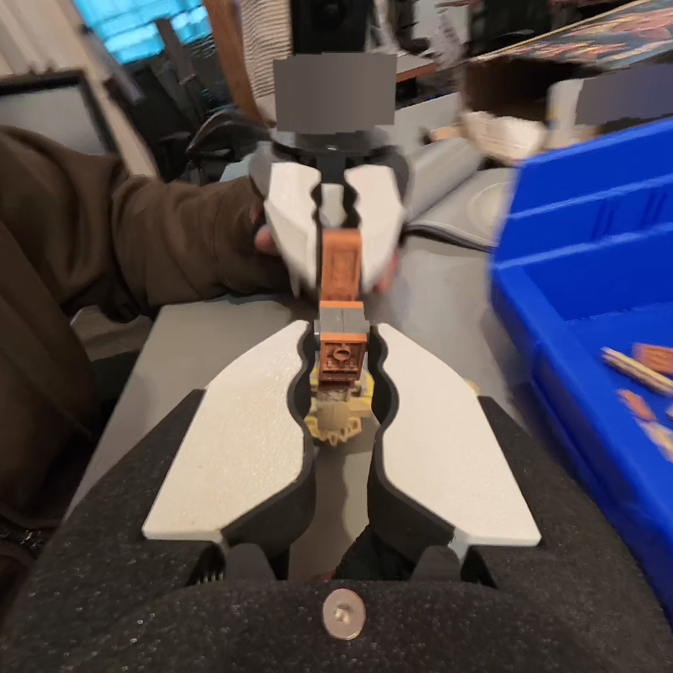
Q: Does the gap between the lens and the grey-and-orange brick assembly at pixel 341,341 exceed 31 cm? Answer yes or no.
A: No.
Q: Estimate the distance that separates the grey-and-orange brick assembly at pixel 341,341 and the spot at pixel 119,446.
A: Roughly 20.5 cm.
Q: The spot at pixel 489,173: more than 90 cm from the lens or not? Answer yes or no.
A: No.
Q: Tell me which of the spot at pixel 61,428 and the spot at pixel 187,306 sits nearer to the lens.
A: The spot at pixel 61,428.
